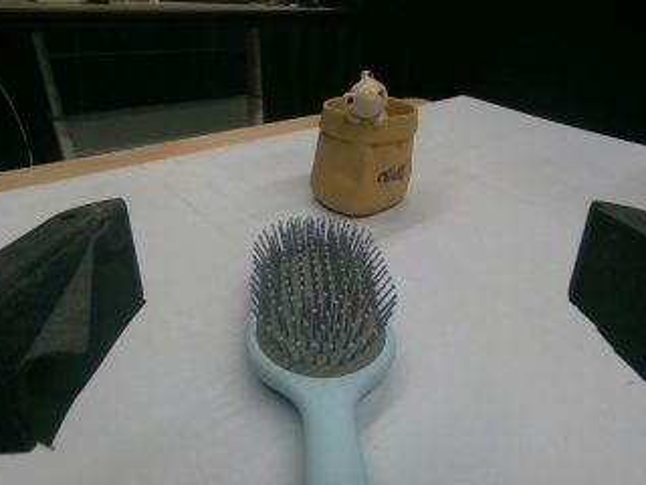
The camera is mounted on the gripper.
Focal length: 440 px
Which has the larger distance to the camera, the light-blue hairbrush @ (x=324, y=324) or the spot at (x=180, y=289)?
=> spot at (x=180, y=289)
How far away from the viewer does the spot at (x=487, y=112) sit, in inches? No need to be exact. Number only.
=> 26
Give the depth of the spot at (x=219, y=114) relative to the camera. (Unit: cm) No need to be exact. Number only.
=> 181
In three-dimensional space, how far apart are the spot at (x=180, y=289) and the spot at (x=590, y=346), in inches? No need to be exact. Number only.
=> 9
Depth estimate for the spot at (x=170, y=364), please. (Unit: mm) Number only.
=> 208
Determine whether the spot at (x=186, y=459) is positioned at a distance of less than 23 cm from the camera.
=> yes
